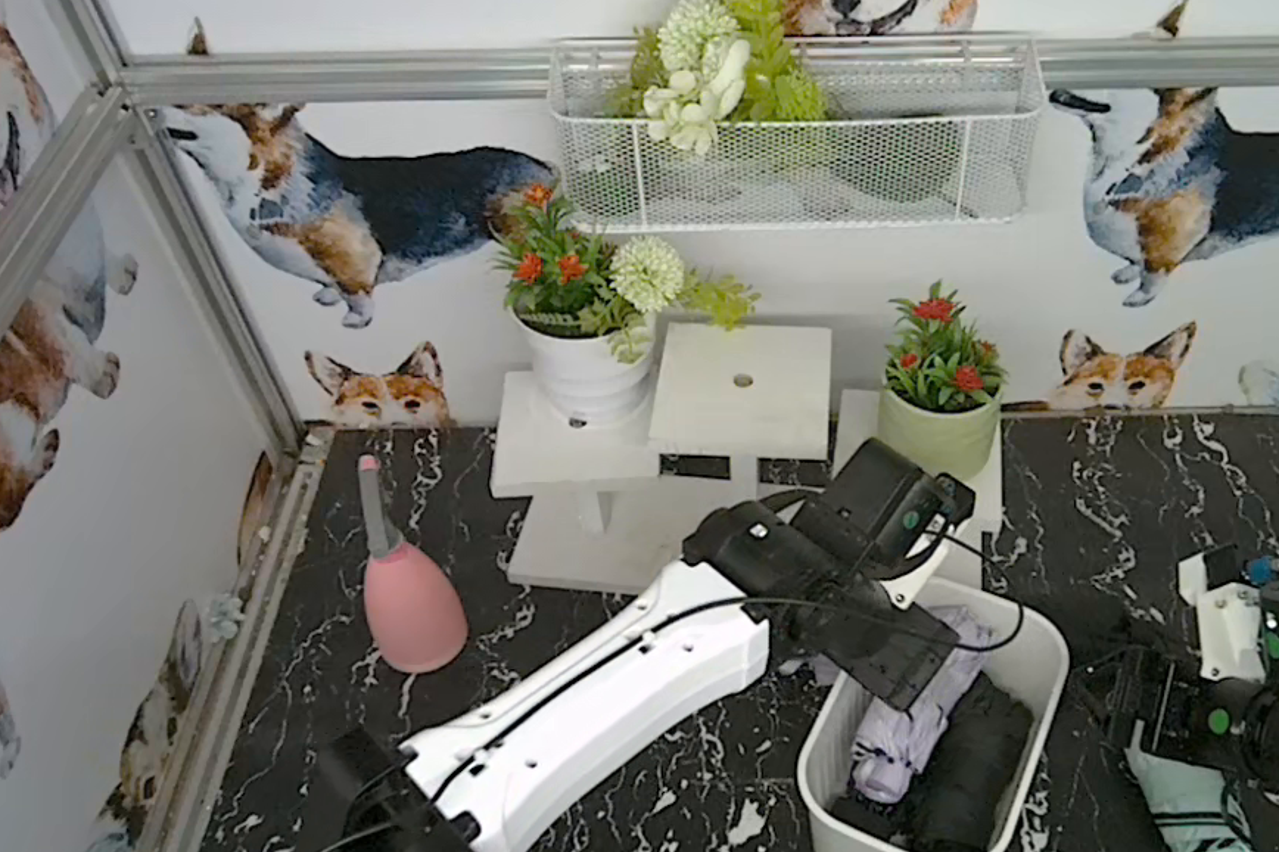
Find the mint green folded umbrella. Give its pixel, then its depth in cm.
(1191, 807), 90.1 cm
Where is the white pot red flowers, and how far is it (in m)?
(582, 320), 0.905 m
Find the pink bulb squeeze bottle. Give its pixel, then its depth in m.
(417, 621), 0.998 m
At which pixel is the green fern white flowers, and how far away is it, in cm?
(709, 61), 80.7 cm
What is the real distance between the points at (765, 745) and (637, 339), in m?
0.37
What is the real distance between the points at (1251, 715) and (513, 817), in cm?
44.8
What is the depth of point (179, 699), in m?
1.06
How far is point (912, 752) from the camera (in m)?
0.86
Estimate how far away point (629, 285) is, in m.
0.92
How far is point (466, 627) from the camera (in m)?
1.06
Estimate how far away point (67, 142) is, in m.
0.88
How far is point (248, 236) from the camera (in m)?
1.08
